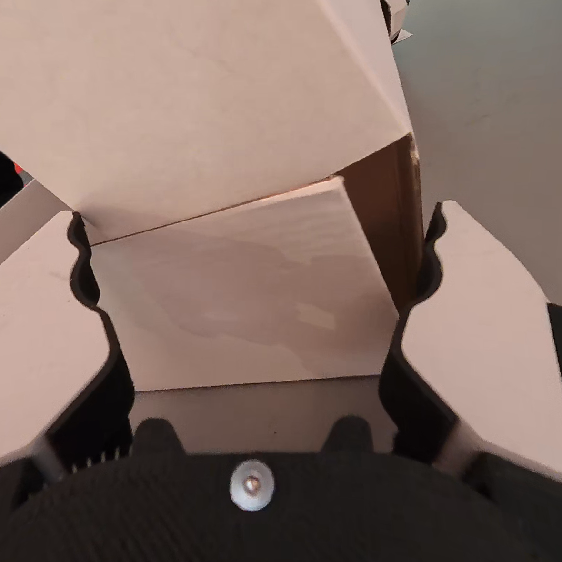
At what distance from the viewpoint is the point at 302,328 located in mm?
153

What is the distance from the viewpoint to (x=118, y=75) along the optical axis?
0.079m

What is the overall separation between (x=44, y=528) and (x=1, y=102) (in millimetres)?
95

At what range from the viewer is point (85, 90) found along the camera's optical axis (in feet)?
0.273

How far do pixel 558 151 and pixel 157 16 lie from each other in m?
0.233

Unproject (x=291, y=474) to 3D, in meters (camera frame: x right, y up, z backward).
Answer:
(0.001, -0.025, -0.056)

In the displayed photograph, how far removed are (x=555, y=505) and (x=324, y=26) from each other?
8.4 centimetres

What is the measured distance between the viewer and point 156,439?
0.063 metres

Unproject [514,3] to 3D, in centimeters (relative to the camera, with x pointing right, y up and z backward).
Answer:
(24.1, 29.1, -37.1)

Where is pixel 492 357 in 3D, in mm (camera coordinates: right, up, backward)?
(38, -13, -76)

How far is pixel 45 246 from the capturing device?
3.82 inches

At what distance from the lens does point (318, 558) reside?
0.050 meters

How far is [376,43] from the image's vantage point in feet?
0.314

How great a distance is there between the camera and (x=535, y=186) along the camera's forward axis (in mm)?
207

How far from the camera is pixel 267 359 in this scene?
6.88 inches
